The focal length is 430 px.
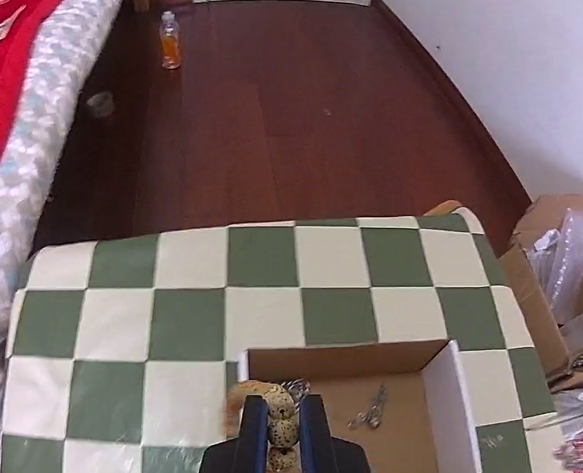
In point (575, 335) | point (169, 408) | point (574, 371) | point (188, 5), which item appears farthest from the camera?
point (188, 5)

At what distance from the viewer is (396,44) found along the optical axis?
173.8cm

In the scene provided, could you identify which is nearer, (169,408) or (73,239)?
(169,408)

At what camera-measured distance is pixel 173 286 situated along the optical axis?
403 millimetres

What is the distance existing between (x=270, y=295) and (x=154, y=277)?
0.12m

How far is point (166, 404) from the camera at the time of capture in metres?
0.33

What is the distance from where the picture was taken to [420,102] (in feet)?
4.74

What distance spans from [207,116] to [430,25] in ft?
3.28

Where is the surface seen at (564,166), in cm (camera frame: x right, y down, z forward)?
(70.6, -20.5, 92.6)

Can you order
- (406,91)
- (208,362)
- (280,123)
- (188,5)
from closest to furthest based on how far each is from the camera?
1. (208,362)
2. (280,123)
3. (406,91)
4. (188,5)

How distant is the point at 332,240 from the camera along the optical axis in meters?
0.46

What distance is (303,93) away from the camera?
1382mm

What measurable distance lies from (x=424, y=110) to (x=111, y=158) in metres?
1.04

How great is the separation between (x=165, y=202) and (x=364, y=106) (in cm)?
74.8

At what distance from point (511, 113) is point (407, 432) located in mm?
1118

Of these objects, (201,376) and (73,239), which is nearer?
(201,376)

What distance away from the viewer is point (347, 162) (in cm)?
118.3

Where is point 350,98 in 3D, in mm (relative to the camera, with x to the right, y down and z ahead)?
(202, -478, 1396)

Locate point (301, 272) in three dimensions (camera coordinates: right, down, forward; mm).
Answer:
(10, 36, 428)

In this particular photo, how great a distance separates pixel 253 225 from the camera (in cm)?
46.0

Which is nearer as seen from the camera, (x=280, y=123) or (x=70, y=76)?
(x=70, y=76)

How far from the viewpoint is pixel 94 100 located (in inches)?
47.81

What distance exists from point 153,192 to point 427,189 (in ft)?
2.45
